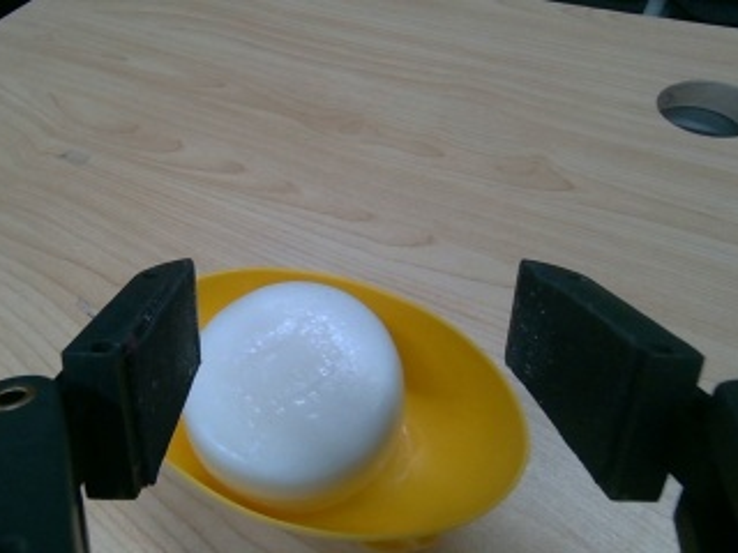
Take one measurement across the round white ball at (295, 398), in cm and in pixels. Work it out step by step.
Physical size: about 6.3 cm
Edges: (273, 501), (321, 285)
Size in pixels = sqrt((321 - 273)^2 + (501 - 285)^2) = 221 px
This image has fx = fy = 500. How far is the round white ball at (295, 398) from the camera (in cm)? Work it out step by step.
Depth = focal length * physical size / size in pixels = 500 * 6.3 / 221 = 14.3 cm
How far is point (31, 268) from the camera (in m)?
0.27
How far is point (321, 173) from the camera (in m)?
0.28
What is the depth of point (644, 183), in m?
0.24
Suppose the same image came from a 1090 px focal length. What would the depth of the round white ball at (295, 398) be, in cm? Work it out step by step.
Depth = focal length * physical size / size in pixels = 1090 * 6.3 / 221 = 31.1 cm
